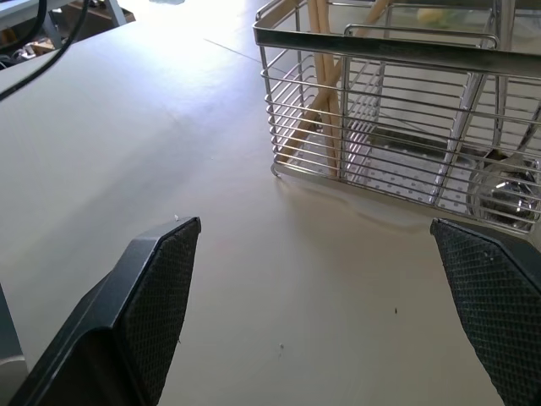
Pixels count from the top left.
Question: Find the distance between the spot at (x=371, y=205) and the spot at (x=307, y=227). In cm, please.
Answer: 6.0 centimetres

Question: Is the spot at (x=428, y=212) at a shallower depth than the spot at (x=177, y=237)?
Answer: no

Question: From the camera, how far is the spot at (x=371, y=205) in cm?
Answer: 28.6 centimetres

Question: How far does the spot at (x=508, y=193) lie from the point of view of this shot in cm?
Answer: 22.6 centimetres

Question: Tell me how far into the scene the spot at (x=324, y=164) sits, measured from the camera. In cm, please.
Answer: 29.8 centimetres

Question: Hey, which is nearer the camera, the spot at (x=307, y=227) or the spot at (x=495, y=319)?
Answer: the spot at (x=495, y=319)

